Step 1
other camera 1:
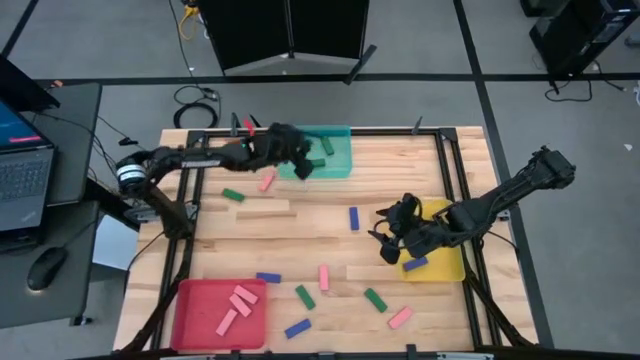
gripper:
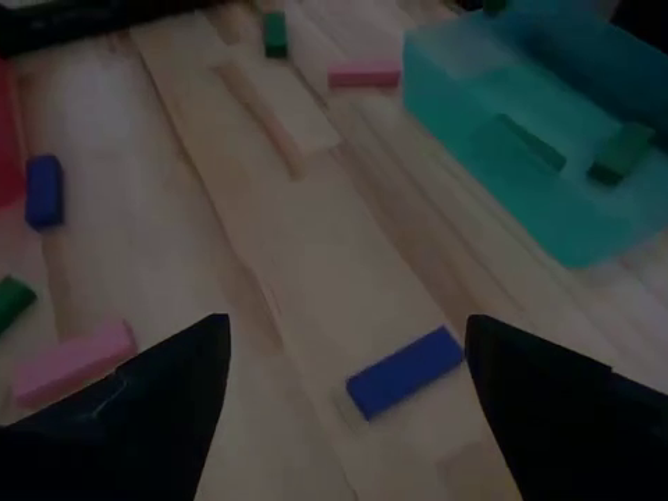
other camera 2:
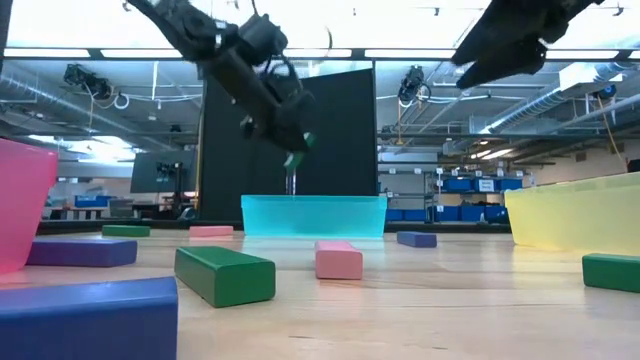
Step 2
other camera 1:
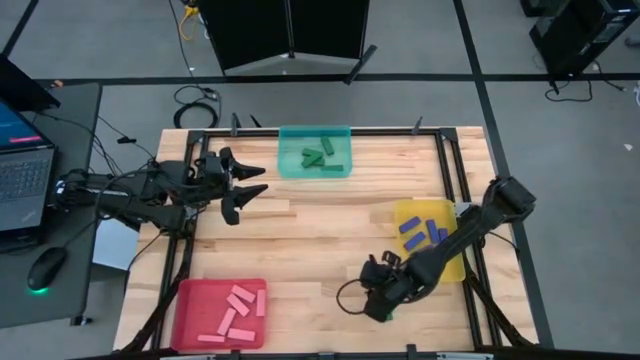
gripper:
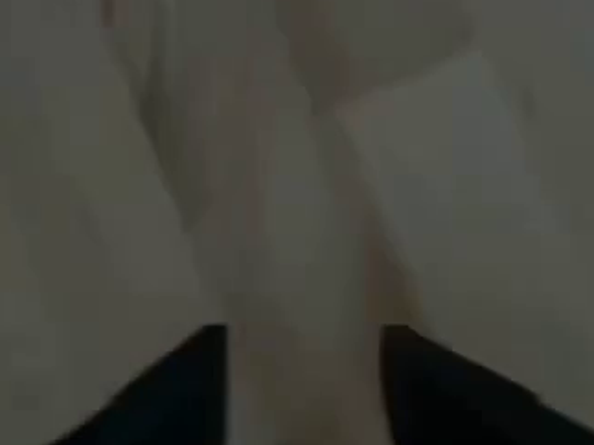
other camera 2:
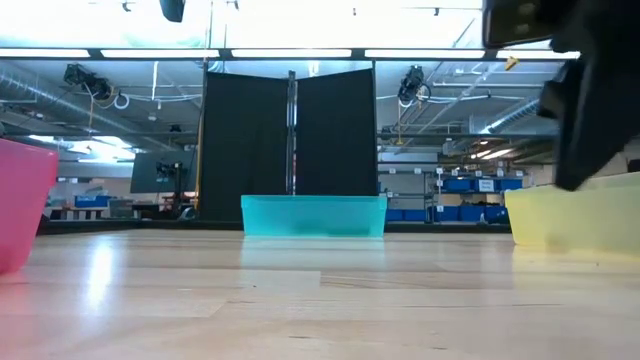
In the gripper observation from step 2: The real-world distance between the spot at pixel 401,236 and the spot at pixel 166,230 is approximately 0.064 m.
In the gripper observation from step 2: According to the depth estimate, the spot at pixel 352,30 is 0.166 m from the camera.
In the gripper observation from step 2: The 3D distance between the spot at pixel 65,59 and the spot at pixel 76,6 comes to 0.016 m.
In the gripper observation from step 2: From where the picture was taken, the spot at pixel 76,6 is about 0.173 m away.
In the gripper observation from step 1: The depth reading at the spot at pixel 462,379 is 0.296 m.
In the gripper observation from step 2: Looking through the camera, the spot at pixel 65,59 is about 0.172 m away.
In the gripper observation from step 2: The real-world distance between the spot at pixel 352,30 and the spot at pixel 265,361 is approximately 0.093 m.
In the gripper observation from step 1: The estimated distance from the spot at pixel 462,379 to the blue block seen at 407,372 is 0.041 m.
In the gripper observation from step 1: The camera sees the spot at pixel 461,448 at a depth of 0.271 m.
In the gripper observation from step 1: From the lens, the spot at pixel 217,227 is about 0.364 m away.
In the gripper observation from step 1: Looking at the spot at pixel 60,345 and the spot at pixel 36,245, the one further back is the spot at pixel 36,245.
